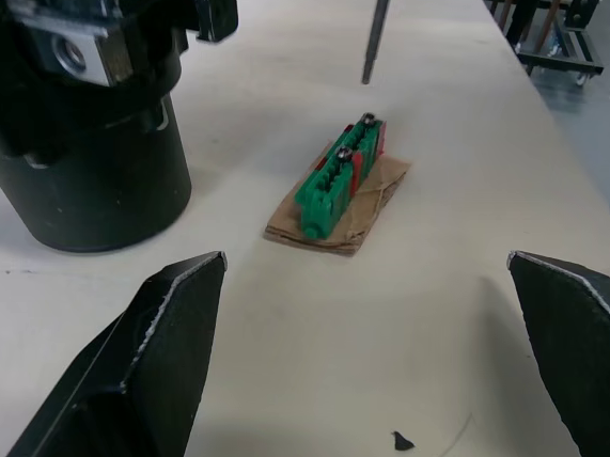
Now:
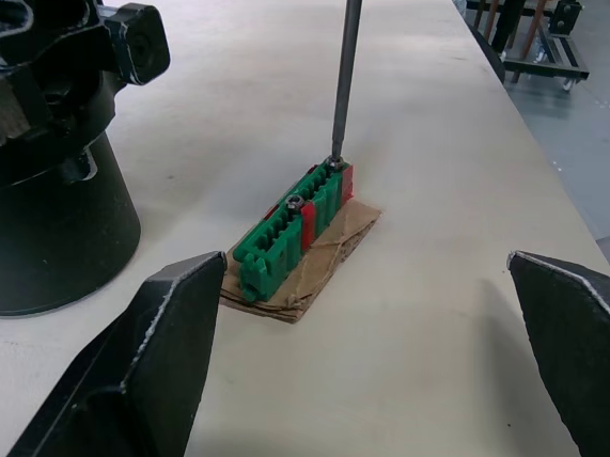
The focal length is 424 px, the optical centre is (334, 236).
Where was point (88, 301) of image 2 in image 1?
[149, 244]
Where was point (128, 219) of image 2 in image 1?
[183, 173]
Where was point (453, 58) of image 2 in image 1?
[476, 41]
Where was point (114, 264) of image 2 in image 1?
[172, 212]
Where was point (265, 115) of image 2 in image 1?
[299, 89]
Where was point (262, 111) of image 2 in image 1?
[296, 85]
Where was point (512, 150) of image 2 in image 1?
[532, 127]
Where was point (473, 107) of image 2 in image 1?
[496, 87]
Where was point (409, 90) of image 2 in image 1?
[434, 70]
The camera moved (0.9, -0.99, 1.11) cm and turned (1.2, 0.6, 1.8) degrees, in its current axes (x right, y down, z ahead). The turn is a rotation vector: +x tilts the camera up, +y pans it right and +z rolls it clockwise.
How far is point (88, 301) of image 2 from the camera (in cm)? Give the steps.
Match in image 1: (149, 244)
Lens distortion: small
Corrected for the turn = (149, 244) rotated by (-1.2, -0.6, -1.8) degrees = (144, 259)
Parallax in x = 144 - 88 = 56 px
Pixels from centre = 144 - 334 = -190 px
Depth = (focal length · move right - pixels from centre · move ahead) / parallax = (424 · 0.9 - (-190) · 1.11) / 56 = (381.6 - (-210.9)) / 56 = 592.5 / 56 = 10.6 cm
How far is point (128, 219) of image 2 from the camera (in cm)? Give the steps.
Match in image 1: (183, 173)
Lens distortion: small
Corrected for the turn = (183, 173) rotated by (-1.2, -0.6, -1.8) degrees = (177, 187)
Parallax in x = 177 - 128 = 49 px
Pixels from centre = 177 - 334 = -157 px
Depth = (focal length · move right - pixels from centre · move ahead) / parallax = (424 · 0.9 - (-157) · 1.11) / 49 = (381.6 - (-174.27)) / 49 = 555.87 / 49 = 11.3 cm
